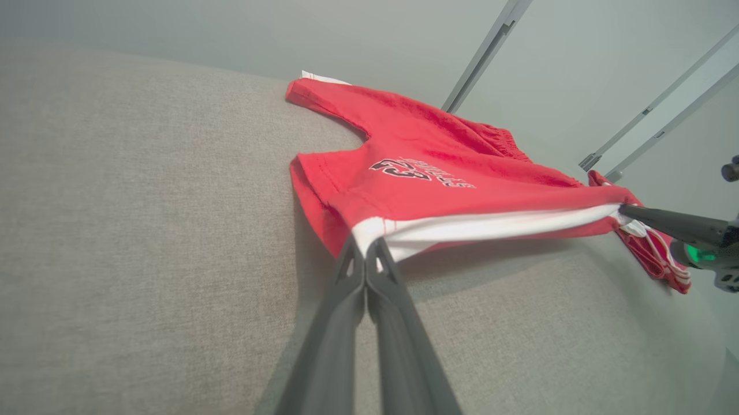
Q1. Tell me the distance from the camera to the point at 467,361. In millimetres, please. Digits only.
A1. 180

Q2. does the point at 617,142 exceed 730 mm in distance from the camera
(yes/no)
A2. Yes.

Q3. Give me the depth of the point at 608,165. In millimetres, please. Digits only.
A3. 1436

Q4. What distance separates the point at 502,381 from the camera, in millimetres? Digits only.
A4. 181

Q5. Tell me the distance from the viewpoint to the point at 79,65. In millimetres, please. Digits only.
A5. 224

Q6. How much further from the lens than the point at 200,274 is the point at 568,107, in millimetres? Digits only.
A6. 848

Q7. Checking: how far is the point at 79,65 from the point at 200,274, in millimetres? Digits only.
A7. 225

